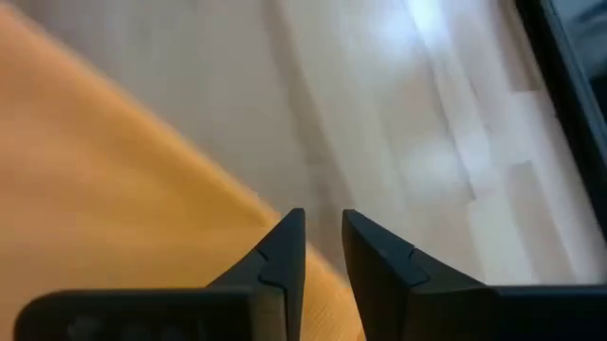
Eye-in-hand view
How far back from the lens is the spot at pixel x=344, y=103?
7.1 inches
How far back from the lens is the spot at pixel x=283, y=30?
6.9 inches
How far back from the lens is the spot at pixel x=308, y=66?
6.9 inches
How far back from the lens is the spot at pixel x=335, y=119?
6.9 inches
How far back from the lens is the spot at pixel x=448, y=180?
7.8 inches
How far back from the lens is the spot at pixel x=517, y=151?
9.1 inches
